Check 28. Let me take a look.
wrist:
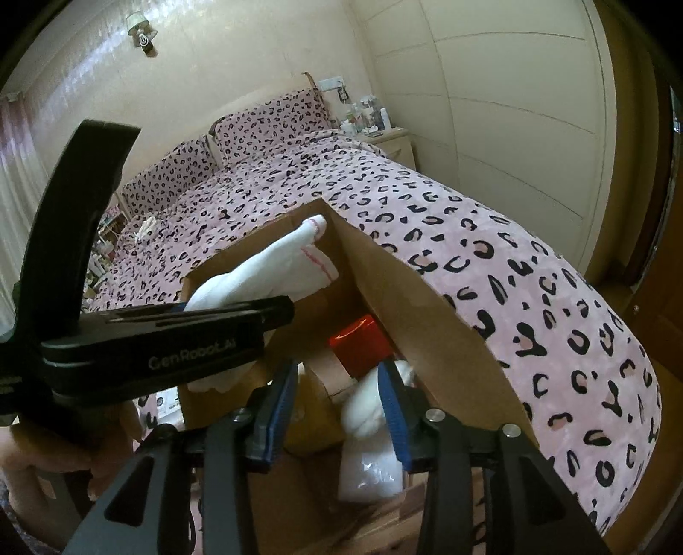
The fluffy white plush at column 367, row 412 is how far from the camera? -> about 0.209 metres
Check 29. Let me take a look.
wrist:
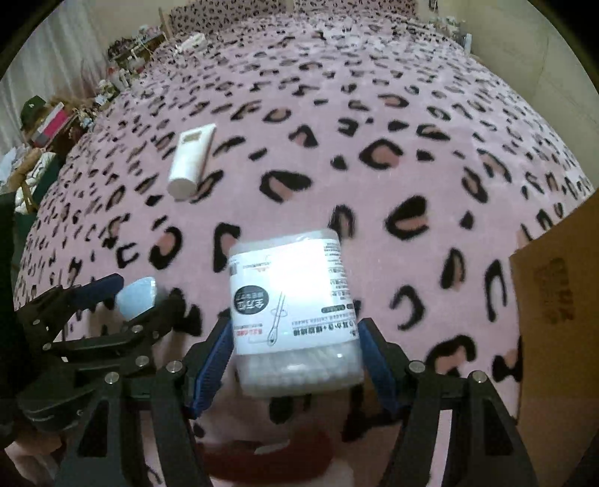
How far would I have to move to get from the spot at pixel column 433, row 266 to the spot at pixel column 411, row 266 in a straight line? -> about 0.015 metres
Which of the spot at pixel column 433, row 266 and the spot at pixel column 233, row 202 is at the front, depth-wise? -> the spot at pixel column 433, row 266
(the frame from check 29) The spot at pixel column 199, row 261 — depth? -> about 0.156 metres
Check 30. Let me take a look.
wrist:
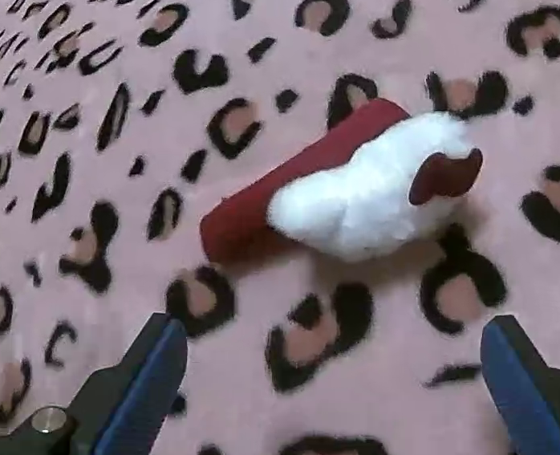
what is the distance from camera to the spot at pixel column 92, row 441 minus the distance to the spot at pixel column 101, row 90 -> about -0.215 metres
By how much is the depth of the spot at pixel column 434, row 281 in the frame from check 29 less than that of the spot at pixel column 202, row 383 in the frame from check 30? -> 0.081 metres
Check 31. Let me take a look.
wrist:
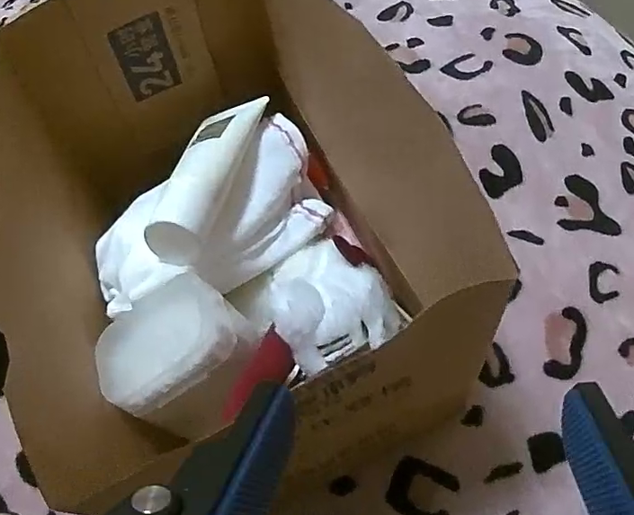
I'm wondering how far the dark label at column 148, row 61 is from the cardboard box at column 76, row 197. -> about 0.085 metres
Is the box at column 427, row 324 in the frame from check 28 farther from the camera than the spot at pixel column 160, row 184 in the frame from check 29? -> no
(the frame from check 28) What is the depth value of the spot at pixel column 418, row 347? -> about 0.175 metres
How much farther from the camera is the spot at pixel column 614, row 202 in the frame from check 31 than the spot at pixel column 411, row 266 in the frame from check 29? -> 0.188 metres
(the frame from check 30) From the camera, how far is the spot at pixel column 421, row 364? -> about 0.173 metres
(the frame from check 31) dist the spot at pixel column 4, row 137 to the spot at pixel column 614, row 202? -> about 0.350 metres
